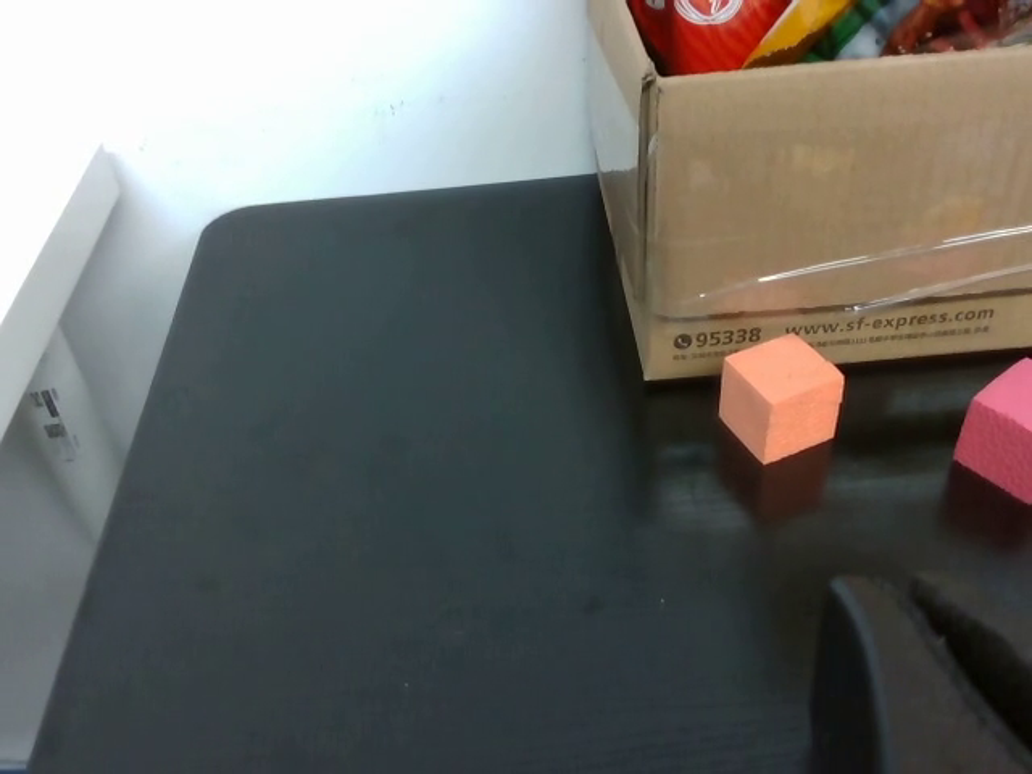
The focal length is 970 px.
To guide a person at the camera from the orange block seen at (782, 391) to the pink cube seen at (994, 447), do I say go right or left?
right

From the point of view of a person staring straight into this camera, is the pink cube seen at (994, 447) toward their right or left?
left

